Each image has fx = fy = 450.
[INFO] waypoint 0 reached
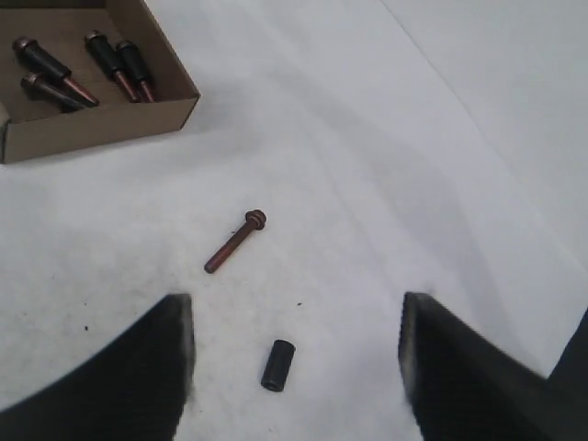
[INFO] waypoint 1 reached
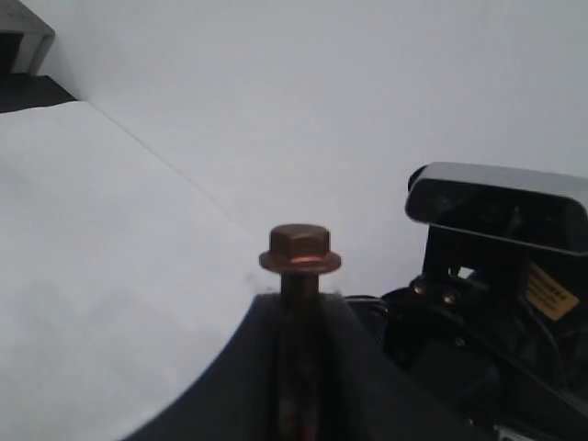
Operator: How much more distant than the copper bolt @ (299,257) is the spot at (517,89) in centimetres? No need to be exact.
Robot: approx. 42 centimetres
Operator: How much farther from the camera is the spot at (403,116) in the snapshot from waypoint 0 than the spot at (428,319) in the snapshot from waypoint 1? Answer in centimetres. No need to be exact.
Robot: 47 centimetres
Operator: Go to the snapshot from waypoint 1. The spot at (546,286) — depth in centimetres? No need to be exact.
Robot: approx. 20 centimetres
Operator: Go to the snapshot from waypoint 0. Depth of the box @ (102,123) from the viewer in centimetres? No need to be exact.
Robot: approx. 36 centimetres
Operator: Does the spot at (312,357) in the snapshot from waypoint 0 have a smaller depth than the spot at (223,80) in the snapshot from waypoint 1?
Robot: yes
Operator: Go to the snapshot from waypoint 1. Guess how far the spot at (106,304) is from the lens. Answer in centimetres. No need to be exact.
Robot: approx. 49 centimetres
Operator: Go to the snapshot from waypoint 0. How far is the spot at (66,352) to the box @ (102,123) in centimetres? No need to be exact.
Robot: approx. 17 centimetres
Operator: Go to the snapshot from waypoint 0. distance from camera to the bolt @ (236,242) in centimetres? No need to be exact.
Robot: approx. 39 centimetres
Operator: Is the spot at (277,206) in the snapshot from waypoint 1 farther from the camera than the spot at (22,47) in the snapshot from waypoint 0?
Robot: yes
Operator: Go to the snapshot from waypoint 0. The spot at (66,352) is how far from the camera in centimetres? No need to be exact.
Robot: approx. 29 centimetres
